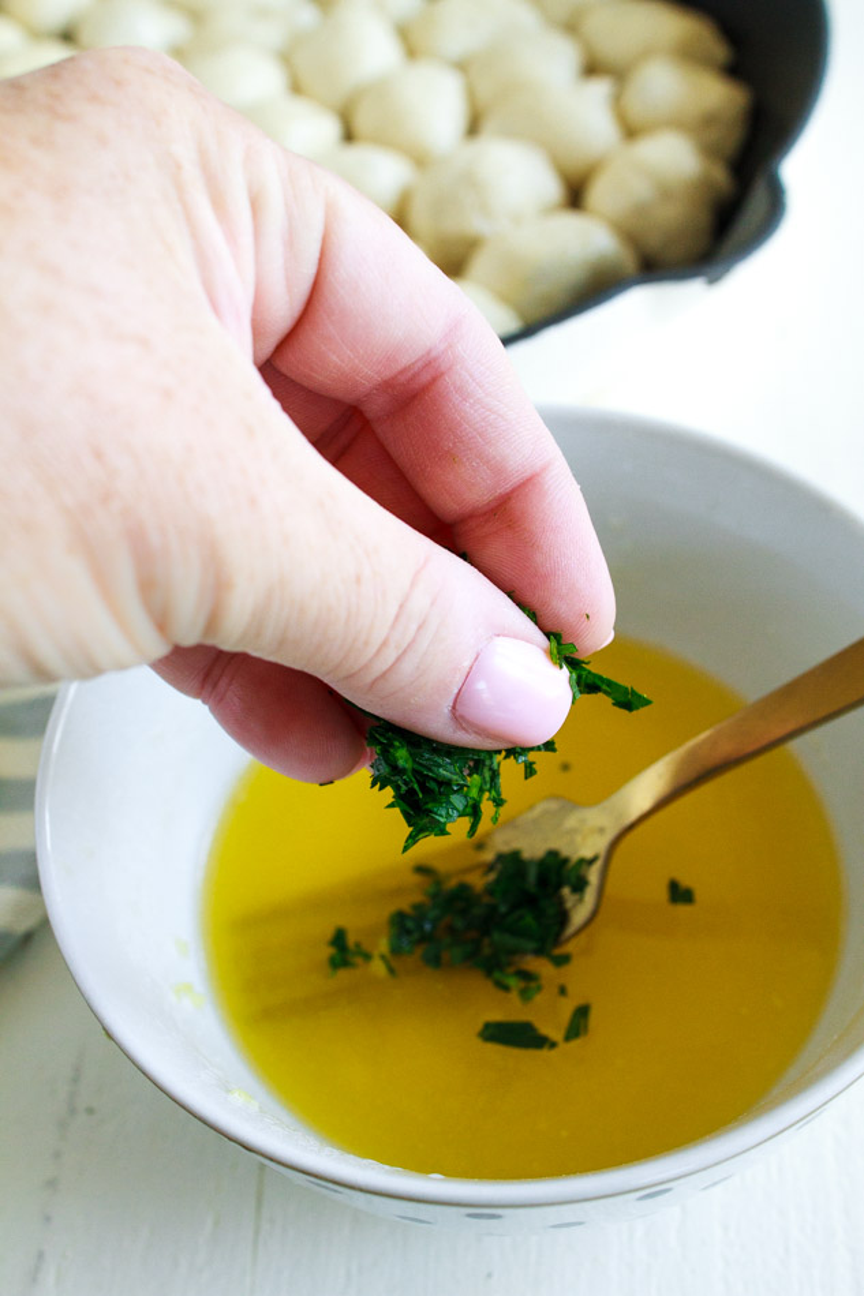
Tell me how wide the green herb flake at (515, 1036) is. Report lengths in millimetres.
5
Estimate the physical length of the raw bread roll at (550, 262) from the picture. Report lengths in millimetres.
40
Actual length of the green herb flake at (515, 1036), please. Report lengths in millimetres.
14
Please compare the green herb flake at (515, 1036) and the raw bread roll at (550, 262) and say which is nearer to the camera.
green herb flake
